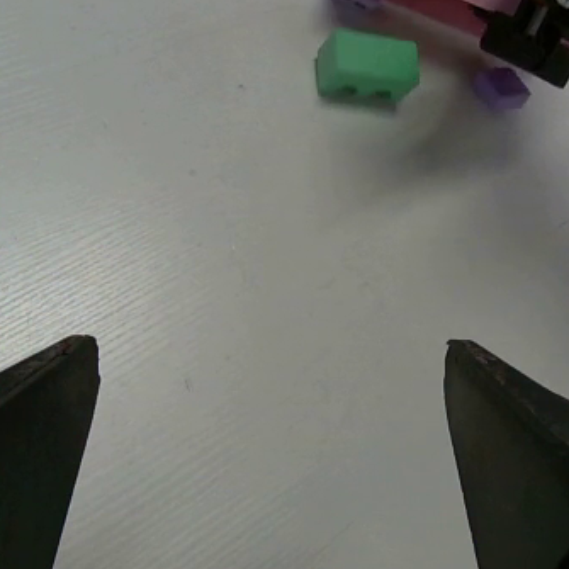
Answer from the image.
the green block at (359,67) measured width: 1.5 inches
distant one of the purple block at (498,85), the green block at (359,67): the purple block
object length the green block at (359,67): 2.6 inches
